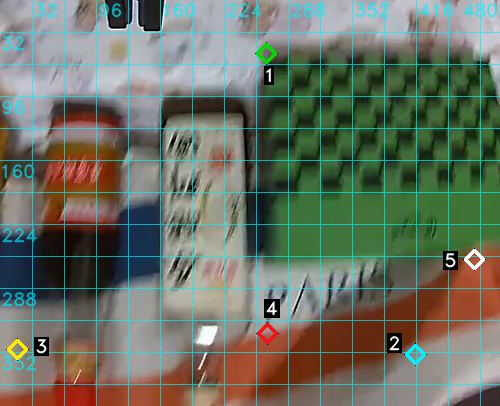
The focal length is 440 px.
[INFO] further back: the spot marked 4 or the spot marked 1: spot marked 4
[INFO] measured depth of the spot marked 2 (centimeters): 31.9
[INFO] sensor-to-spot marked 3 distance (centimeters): 31.8
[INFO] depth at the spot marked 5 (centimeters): 34.1
